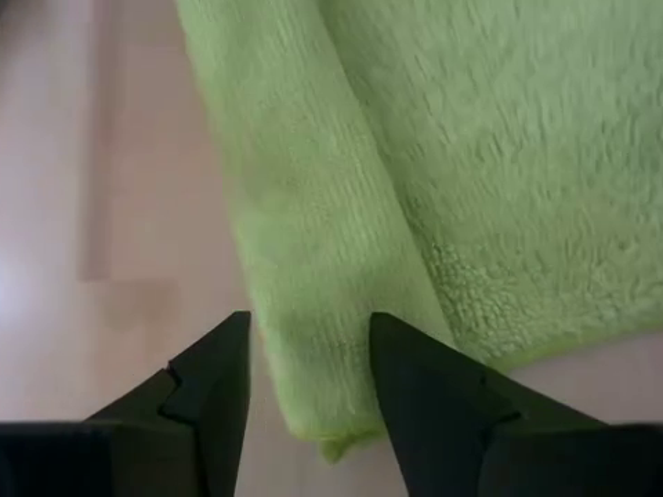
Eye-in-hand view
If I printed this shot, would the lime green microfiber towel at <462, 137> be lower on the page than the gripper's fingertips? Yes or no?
No
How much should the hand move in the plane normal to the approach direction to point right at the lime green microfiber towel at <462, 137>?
Right: 1.7 inches and up: 1.7 inches
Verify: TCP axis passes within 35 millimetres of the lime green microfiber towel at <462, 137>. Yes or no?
No
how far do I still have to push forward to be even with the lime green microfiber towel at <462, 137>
1.2 inches
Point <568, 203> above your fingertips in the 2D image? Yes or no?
Yes
